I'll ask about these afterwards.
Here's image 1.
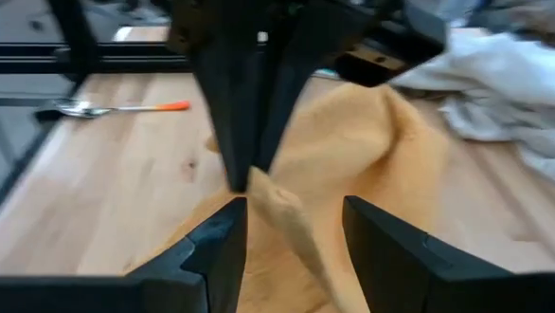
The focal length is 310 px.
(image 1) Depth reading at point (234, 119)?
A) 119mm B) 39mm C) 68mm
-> A
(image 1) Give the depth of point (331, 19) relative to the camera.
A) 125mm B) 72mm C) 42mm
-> A
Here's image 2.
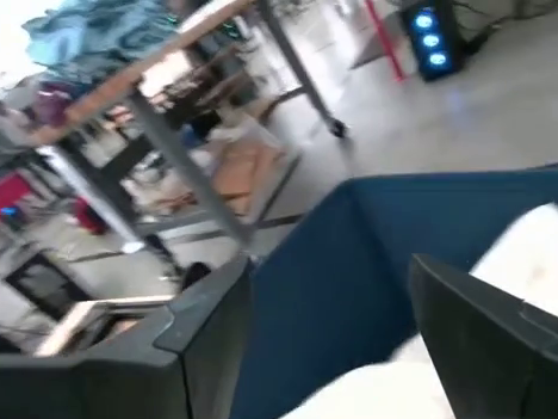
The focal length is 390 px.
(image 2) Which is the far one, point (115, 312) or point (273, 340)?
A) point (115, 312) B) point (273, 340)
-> A
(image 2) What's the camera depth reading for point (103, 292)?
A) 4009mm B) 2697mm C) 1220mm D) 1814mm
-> B
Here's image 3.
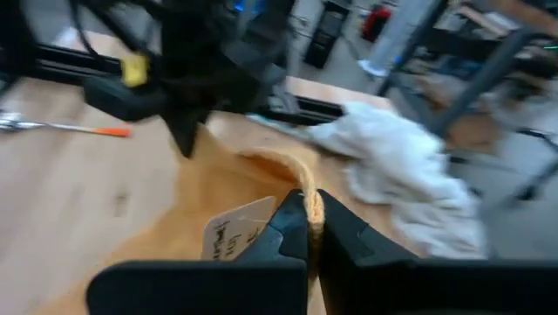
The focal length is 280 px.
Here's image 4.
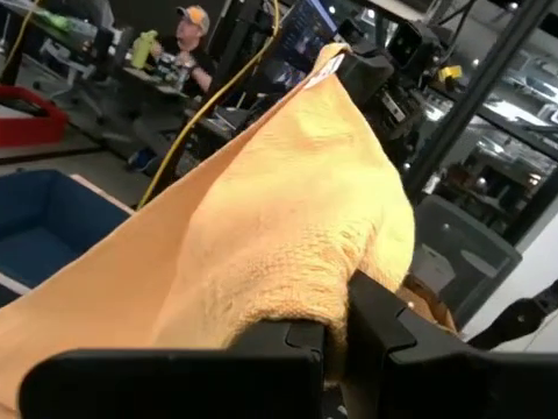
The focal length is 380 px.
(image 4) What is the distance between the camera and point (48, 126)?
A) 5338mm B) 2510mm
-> B
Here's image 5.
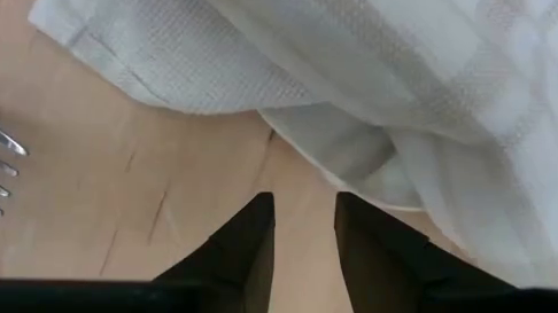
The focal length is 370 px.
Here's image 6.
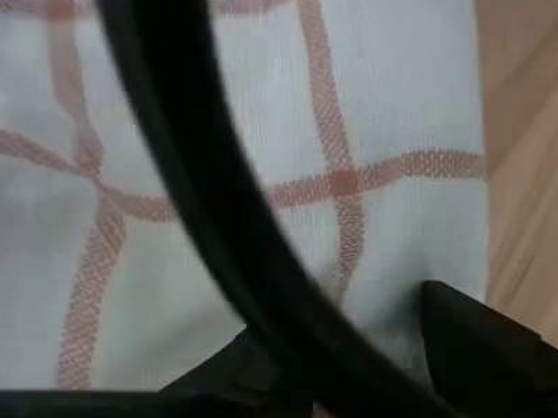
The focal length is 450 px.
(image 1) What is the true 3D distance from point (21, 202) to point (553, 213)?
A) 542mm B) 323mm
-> A
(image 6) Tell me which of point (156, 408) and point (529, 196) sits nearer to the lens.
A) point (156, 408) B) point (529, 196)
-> A
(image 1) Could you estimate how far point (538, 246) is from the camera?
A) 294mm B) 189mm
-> A
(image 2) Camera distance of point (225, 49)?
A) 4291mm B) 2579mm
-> B
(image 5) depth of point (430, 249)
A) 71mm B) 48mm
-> A
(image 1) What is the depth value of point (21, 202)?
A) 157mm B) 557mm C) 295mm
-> C
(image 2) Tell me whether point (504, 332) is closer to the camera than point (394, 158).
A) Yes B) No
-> A
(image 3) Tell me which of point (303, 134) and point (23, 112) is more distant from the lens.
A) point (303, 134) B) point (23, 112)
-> A
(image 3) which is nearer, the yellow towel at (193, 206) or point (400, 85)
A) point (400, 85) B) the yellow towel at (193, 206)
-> B
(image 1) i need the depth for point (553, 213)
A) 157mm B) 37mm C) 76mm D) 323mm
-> D
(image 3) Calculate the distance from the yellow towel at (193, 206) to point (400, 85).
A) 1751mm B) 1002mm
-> A
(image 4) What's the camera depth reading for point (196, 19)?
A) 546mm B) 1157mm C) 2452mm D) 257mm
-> C
